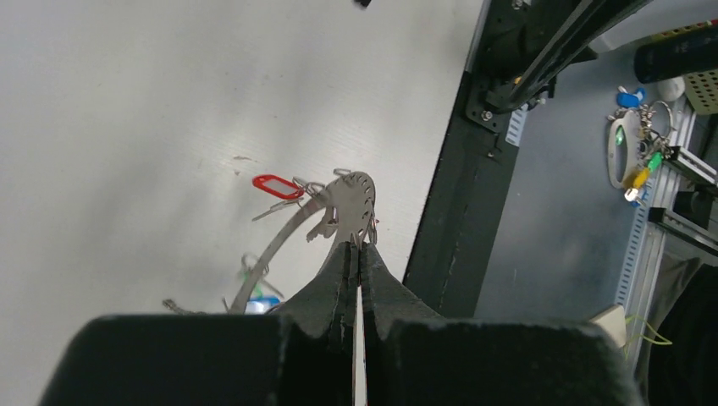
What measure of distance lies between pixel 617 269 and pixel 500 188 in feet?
1.09

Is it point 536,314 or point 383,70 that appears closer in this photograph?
point 383,70

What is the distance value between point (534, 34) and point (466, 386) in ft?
1.58

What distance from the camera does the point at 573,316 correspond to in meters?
0.62

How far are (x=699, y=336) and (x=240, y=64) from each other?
1.16 metres

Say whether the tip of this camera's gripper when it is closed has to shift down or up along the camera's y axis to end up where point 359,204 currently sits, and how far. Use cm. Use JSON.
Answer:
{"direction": "up", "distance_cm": 1.9}

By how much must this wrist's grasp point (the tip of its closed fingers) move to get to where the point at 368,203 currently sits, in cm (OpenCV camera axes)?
(0.4, -2.0, 3.9)

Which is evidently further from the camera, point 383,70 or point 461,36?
point 461,36

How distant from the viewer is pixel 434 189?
1.585ft

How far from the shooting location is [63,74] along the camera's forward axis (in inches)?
12.40

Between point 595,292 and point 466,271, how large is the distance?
0.30 m

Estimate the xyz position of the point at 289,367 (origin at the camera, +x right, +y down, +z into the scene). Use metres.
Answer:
(-0.007, 0.016, 0.035)

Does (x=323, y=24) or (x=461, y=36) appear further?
(x=461, y=36)

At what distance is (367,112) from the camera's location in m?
0.44

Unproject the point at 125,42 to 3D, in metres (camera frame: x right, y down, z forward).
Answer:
(-0.218, -0.150, 0.332)

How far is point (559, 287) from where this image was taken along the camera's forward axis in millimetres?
602

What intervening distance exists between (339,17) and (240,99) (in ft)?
0.49

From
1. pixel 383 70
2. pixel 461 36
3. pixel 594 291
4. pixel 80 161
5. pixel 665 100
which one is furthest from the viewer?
pixel 665 100

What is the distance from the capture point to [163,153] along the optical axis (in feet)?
1.15

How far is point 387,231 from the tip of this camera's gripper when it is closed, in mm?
310

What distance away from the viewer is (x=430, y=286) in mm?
490

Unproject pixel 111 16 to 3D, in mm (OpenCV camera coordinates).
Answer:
(-227, -171, 326)

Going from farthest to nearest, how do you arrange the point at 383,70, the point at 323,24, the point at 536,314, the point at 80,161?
the point at 536,314
the point at 383,70
the point at 323,24
the point at 80,161

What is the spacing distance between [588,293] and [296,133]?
0.57m

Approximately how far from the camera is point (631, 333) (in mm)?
693

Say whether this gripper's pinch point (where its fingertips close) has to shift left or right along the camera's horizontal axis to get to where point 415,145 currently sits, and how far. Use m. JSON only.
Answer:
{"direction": "right", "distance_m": 0.067}

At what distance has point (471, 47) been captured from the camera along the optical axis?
1.626 feet
